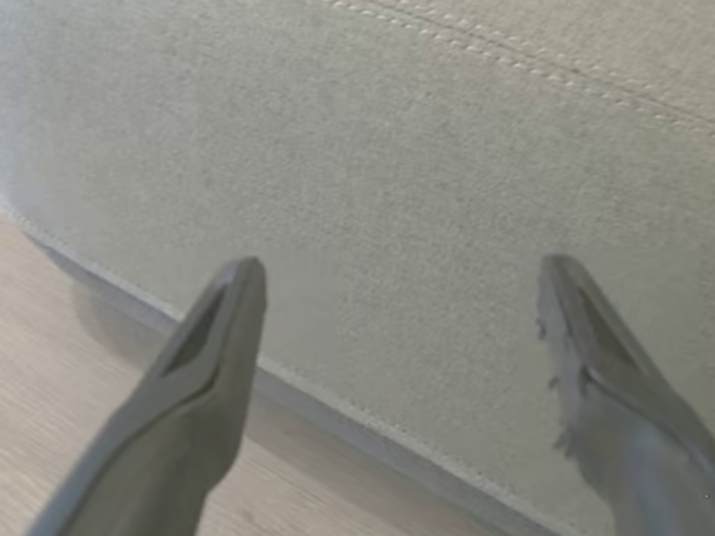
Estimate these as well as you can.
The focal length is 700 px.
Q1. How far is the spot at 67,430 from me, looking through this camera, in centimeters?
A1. 51.3 cm

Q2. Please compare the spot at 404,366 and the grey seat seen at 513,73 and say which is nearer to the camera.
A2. the grey seat seen at 513,73

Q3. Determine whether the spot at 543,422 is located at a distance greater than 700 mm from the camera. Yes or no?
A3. no

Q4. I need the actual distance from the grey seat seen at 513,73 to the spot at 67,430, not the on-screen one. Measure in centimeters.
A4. 41.2 cm

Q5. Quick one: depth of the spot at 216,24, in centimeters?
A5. 29.9 cm

